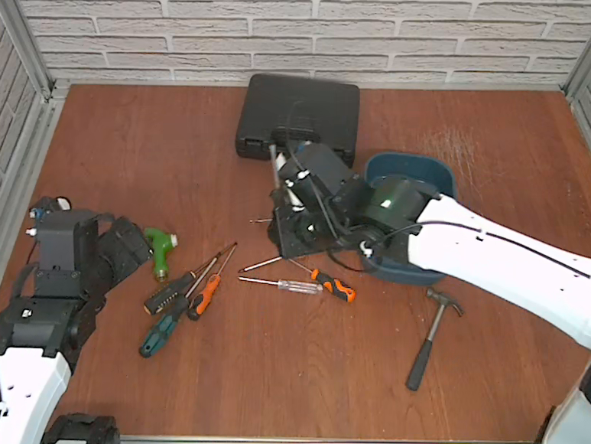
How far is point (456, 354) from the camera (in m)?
0.87
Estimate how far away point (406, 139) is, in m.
1.14
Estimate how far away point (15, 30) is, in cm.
111.8
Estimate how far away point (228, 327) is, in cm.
89.1
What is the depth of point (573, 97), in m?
1.26
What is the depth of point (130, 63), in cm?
122.7
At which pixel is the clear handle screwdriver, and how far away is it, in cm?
(312, 289), 92.3 cm
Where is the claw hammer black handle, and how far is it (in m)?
(416, 376), 0.844 m
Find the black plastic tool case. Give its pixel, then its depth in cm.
(270, 102), 116.4 cm
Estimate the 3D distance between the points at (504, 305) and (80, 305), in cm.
68.4
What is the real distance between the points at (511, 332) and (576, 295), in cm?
48.7
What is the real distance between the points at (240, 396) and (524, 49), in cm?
90.1
